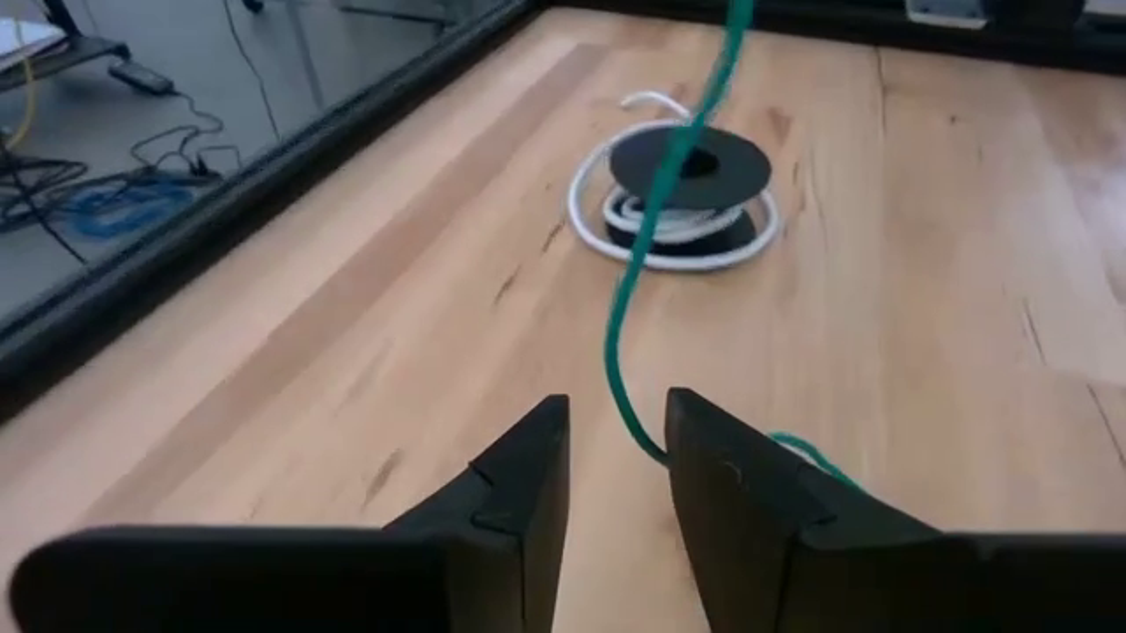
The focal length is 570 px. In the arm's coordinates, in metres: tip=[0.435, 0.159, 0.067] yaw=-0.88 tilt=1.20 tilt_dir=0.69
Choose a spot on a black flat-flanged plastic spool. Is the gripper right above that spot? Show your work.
Black flat-flanged plastic spool: at (725, 173)
Where the gripper would land: (604, 576)
Error right in the picture ~ 0.056 m
Error up in the picture ~ 0.146 m
Picture right, in the arm's axes = (cos(yaw), sin(yaw)) = (cos(-0.88), sin(-0.88)) = (0.637, -0.771)
Picture up, in the arm's axes = (-sin(yaw), cos(yaw)) = (0.771, 0.637)
Move = error right * picture right + error up * picture up = 0.056 * (0.637, -0.771) + 0.146 * (0.771, 0.637) = (0.148, 0.050) m
New position = tip + move = (0.435, 0.159) + (0.148, 0.050) = (0.583, 0.209) m
Distance to move = sqrt(0.148**2 + 0.050**2) = 0.156 m
Lined up (within 0.02 m)? 0.156 >= 0.02, so no
